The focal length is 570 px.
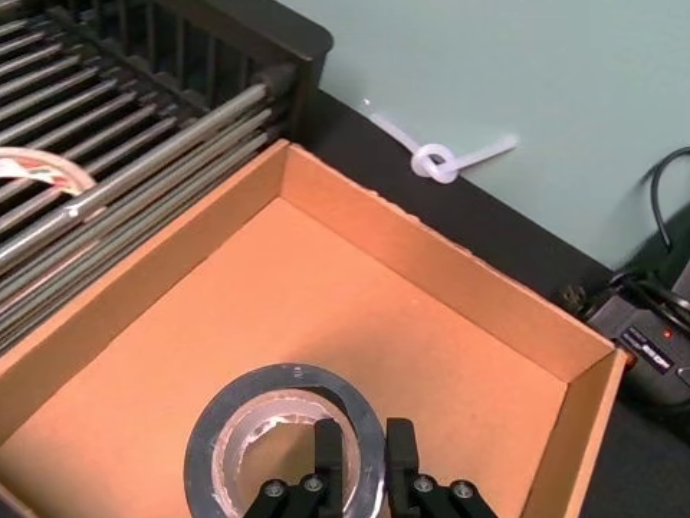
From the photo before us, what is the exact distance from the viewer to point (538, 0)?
286 millimetres

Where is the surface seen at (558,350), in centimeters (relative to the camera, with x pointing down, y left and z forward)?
(4.5, -10.6, 27.9)

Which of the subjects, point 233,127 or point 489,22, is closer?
point 233,127

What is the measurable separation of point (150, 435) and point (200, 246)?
0.303 ft

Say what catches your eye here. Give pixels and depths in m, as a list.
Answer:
- silver tape (285, 464): 0.232 m
- brown box (456, 328): 0.297 m

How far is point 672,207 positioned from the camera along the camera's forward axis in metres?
0.30

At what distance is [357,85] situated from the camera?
1.271 feet

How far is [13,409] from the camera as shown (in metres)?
0.21

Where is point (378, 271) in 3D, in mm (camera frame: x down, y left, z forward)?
(7, -18, 311)

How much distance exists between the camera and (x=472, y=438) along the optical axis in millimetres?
260

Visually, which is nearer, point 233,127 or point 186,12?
point 233,127

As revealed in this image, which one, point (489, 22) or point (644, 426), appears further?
point (489, 22)

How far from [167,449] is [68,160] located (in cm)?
16.8

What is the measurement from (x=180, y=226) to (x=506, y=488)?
18.5 cm

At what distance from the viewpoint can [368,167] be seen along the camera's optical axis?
36.3 cm

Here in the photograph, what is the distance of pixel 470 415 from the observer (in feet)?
0.88

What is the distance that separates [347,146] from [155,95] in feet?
0.40

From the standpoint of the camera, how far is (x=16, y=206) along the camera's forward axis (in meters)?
0.28
